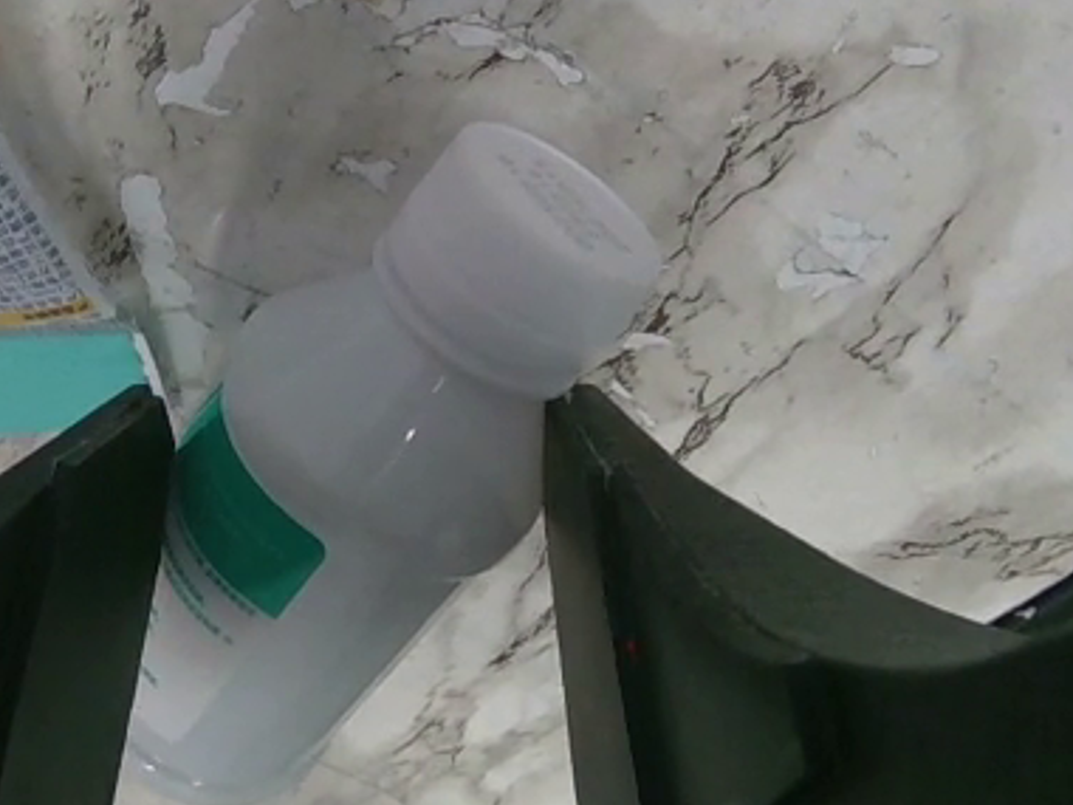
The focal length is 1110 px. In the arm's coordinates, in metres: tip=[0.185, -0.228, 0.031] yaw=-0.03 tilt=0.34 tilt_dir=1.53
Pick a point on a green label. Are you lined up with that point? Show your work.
Green label: pixel (258, 552)
Spot straight below the gripper: (355, 409)
Error right in the image ~ -0.010 m
Error up in the image ~ 0.002 m
Image right, in the arm's axes = (cos(yaw), sin(yaw)) = (cos(-0.03), sin(-0.03)) = (1.000, -0.030)
Image up, in the arm's axes = (-sin(yaw), cos(yaw)) = (0.030, 1.000)
Move = error right * image right + error up * image up = -0.010 * (1.000, -0.030) + 0.002 * (0.030, 1.000) = (-0.010, 0.002) m
Target = tip + move = (0.185, -0.228) + (-0.010, 0.002) = (0.175, -0.226) m
Length of the move = sqrt((-0.010)**2 + 0.002**2) = 0.010 m
Lined up (within 0.02 m)? 0.010 < 0.02, so yes
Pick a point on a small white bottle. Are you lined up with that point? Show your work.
Small white bottle: pixel (362, 456)
Spot straight below the gripper: (355, 409)
Error right in the image ~ 0.003 m
Error up in the image ~ 0.015 m (as if seen from straight overhead; perspective puts the point's pixel below the landing spot)
Image right, in the arm's axes = (cos(yaw), sin(yaw)) = (cos(-0.03), sin(-0.03)) = (1.000, -0.030)
Image up, in the arm's axes = (-sin(yaw), cos(yaw)) = (0.030, 1.000)
Move = error right * image right + error up * image up = 0.003 * (1.000, -0.030) + 0.015 * (0.030, 1.000) = (0.003, 0.015) m
Target = tip + move = (0.185, -0.228) + (0.003, 0.015) = (0.188, -0.213) m
Length of the move = sqrt(0.003**2 + 0.015**2) = 0.015 m
Lined up (within 0.02 m)? 0.015 < 0.02, so yes
